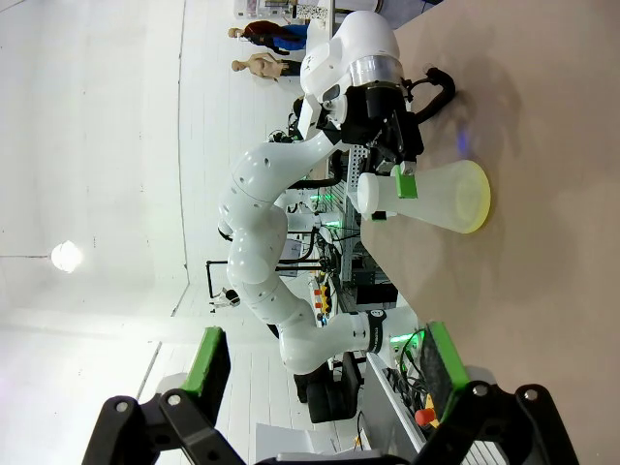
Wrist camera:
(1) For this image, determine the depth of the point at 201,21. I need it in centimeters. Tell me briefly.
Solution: The depth is 358.3 centimeters.
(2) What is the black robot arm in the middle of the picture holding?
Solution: The arm is mostly white, and it's gripping a translucent flask-like container.
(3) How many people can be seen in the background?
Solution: Two people.
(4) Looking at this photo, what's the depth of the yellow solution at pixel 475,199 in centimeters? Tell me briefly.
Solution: Its depth is about 45.8 centimeters.
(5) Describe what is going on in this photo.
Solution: The photo is turned on its side and shows a white robot arm holding a translucent, cone-shaped container with something yellow at its base, at a plain tan table. Black gripper fingers with green pads reach in from the edge nearest the camera. Behind the table is a bright white room with cables, other equipment and a couple of people.
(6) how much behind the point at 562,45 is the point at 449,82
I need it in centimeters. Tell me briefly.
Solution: By about 22.7 centimeters.
